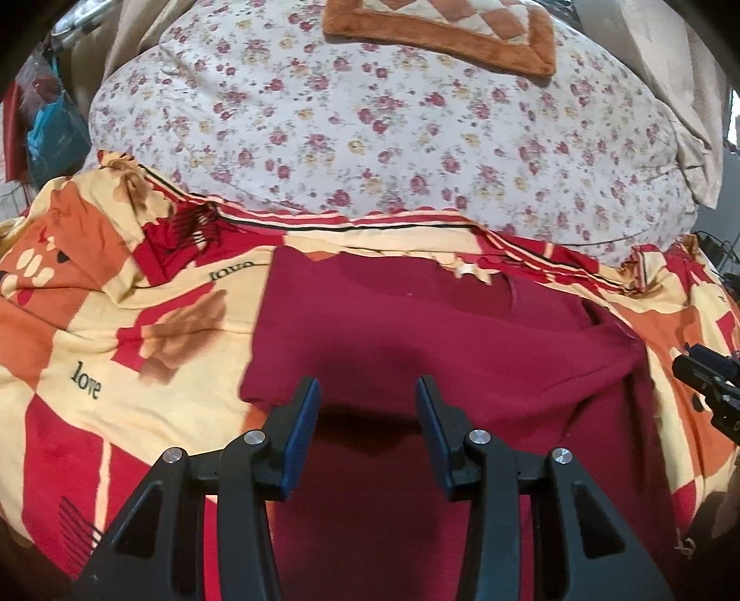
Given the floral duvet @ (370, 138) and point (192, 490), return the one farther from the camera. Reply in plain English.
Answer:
The floral duvet @ (370, 138) is farther.
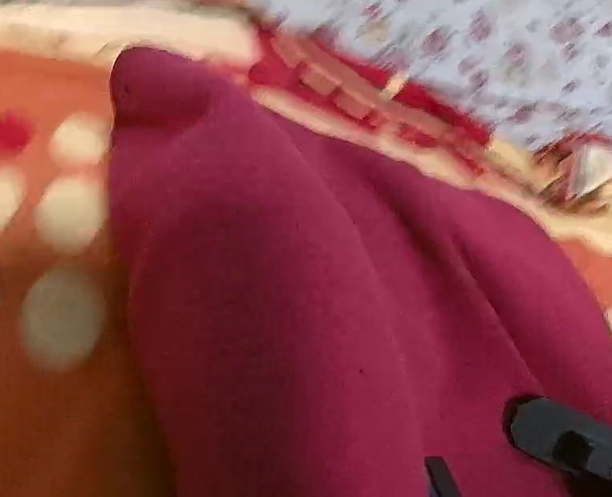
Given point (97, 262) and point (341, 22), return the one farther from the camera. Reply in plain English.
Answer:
Point (341, 22) is farther.
